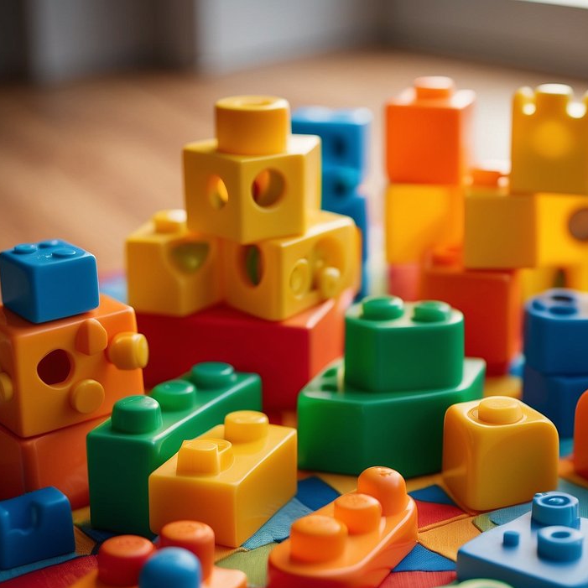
How much jaw opening does the green toy piece @ (156, 438) require? A rough figure will do. Don't use digits. -> Three centimetres
Distance of the plastic building block @ (249, 346) relative to the orange block with holes @ (54, 366)? A rough figure will do. Don't use digits. -> Ten centimetres
Tell me how long the plastic building block @ (249, 346) is, end to end. A rough figure will do. Don't use digits. -> Nine centimetres
How long is the shape sorter block @ (376, 424), as best you can tell? A rough figure will do. Don't use digits. -> Nine centimetres
